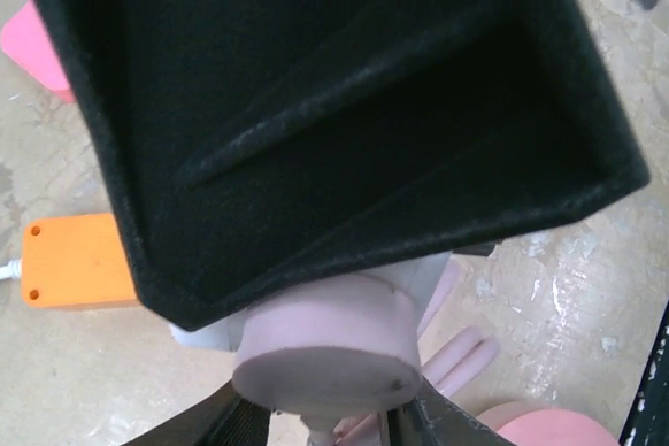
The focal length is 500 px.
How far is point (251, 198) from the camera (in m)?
0.07
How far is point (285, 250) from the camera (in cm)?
7.5
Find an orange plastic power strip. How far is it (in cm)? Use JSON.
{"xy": [75, 261], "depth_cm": 26.9}
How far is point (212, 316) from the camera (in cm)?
8.9
